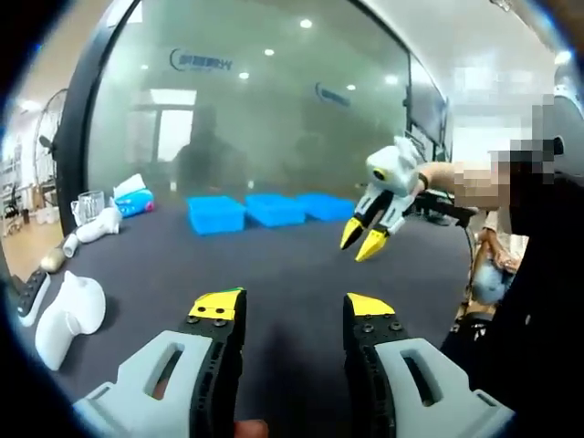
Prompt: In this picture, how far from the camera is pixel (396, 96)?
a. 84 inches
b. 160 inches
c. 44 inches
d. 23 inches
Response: c. 44 inches

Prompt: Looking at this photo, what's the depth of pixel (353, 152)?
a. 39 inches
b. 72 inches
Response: a. 39 inches

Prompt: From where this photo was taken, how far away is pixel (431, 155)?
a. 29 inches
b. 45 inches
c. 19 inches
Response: b. 45 inches

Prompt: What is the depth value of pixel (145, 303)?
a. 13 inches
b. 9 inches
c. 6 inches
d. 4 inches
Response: c. 6 inches

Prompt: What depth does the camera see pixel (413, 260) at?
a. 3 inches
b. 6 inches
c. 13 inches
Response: c. 13 inches

